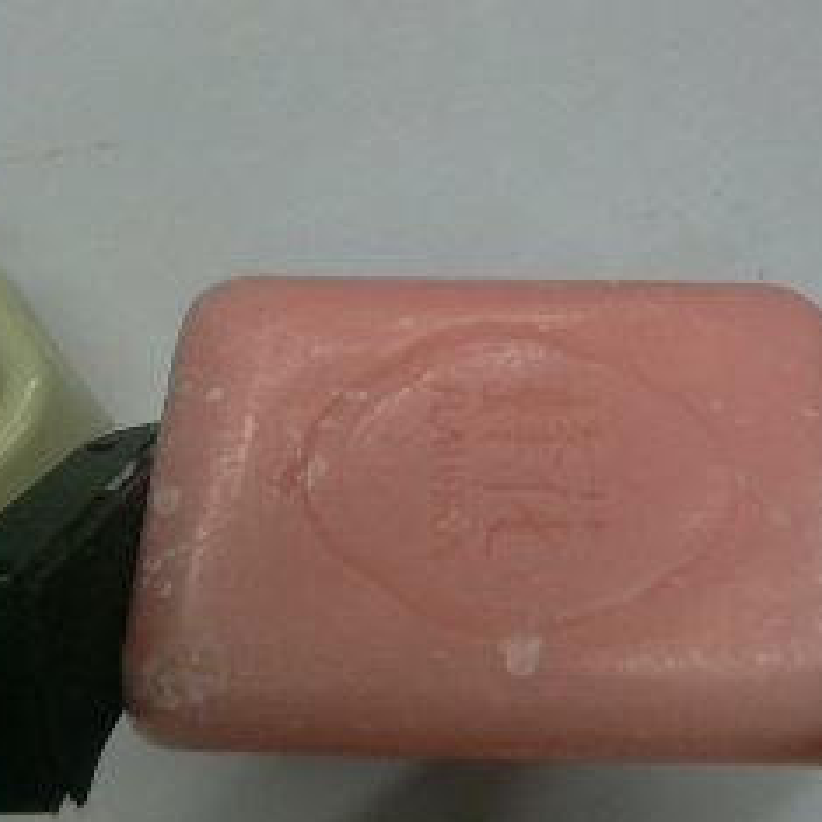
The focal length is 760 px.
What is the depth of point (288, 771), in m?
0.125
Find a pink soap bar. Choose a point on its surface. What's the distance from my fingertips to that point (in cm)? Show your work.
Where the fingertips would meet: pixel (477, 470), depth ≈ 11.4 cm
Pink soap bar: pixel (512, 550), depth ≈ 6.7 cm
Ahead = object depth - fingertip depth = 6.7 - 11.4 = -4.7 cm
Right of the fingertips ≈ -0.1 cm
Down from the fingertips ≈ 0.4 cm
Total distance = √(ahead² + right² + down²) = √((-4.7)² + (-0.1)² + 0.4²) = 4.7 cm
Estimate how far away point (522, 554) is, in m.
0.067
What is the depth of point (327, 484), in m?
0.069
